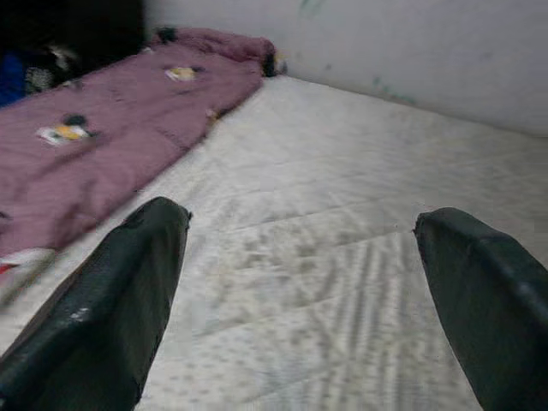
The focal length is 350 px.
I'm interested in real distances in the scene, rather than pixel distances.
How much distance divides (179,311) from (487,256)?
48.3 cm

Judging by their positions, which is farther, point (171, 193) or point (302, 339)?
point (171, 193)

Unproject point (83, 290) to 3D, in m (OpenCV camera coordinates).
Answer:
(-0.032, 0.015, 0.058)

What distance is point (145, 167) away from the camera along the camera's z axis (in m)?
0.731

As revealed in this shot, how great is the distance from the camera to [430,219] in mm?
95

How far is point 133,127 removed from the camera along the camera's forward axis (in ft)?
2.768

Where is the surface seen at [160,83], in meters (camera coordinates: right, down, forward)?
(-0.347, -0.362, 1.074)

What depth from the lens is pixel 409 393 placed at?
0.442 m

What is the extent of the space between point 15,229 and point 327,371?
502mm

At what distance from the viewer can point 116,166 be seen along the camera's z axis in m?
0.705

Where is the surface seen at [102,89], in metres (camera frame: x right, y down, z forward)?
(-0.492, -0.321, 1.004)

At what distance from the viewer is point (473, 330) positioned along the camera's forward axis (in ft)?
0.247

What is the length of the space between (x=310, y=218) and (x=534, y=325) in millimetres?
635

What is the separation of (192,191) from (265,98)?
566mm

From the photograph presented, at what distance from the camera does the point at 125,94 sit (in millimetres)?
989

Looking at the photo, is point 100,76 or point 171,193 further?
point 100,76

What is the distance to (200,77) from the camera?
1.146 metres

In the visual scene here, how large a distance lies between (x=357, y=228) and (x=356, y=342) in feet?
0.823

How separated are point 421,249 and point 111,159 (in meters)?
0.733

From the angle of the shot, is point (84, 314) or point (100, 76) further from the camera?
point (100, 76)

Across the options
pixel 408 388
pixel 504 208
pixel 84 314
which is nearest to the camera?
pixel 84 314

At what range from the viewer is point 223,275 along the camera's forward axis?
0.555m

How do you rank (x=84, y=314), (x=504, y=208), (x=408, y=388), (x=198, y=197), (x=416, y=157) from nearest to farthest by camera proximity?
1. (x=84, y=314)
2. (x=408, y=388)
3. (x=198, y=197)
4. (x=504, y=208)
5. (x=416, y=157)
